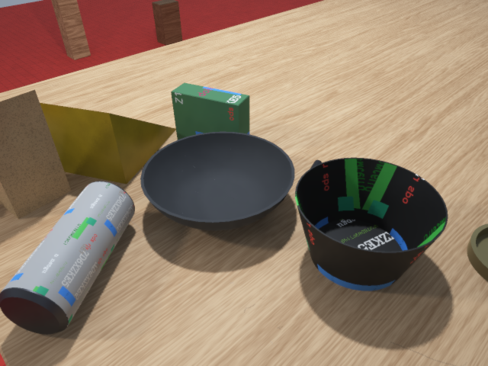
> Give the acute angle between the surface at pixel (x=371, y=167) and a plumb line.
15 degrees
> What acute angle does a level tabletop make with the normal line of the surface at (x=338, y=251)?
15 degrees
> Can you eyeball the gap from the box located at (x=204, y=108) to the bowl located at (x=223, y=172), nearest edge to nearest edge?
1.2 centimeters
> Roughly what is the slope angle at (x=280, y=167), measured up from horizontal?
60 degrees
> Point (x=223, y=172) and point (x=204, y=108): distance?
8.4 centimeters
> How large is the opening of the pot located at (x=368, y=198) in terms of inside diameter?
11.9 centimeters
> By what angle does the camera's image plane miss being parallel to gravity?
37 degrees
